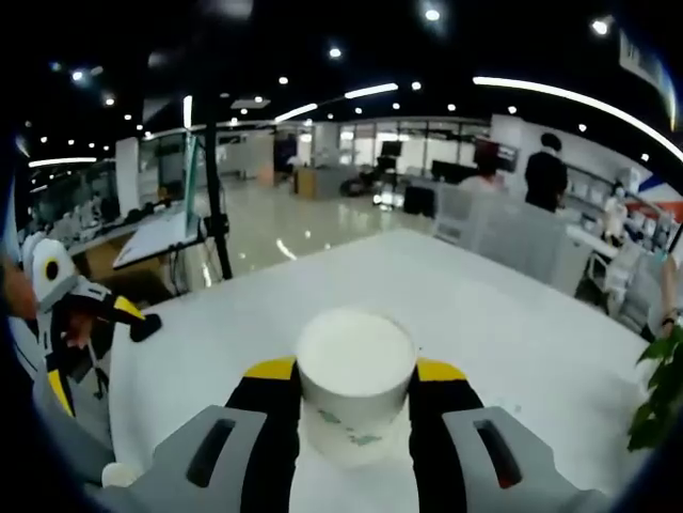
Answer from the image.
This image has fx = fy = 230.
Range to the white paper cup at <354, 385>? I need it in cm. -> 7.8 cm
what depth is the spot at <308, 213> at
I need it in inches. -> 169.8 in
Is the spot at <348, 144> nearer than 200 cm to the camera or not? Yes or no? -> No
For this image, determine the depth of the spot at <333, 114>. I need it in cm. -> 528.1 cm
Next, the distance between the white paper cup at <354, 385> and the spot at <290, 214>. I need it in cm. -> 438.5 cm
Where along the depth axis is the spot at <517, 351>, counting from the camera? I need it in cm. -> 36.4 cm
